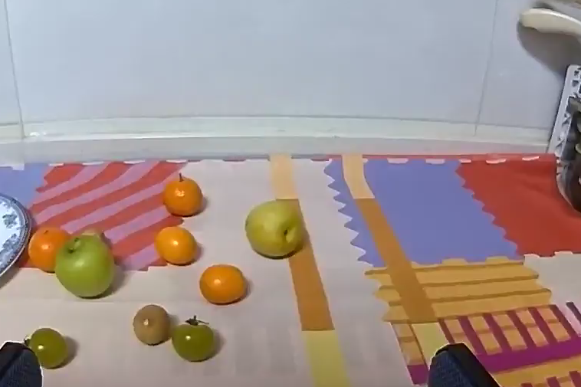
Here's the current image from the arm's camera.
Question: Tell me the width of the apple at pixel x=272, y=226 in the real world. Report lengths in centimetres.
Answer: 5.0 centimetres

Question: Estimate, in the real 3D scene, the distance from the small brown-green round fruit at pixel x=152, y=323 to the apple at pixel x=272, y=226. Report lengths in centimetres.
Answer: 13.6 centimetres

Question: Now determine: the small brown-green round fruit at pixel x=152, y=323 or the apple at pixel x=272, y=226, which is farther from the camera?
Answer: The apple

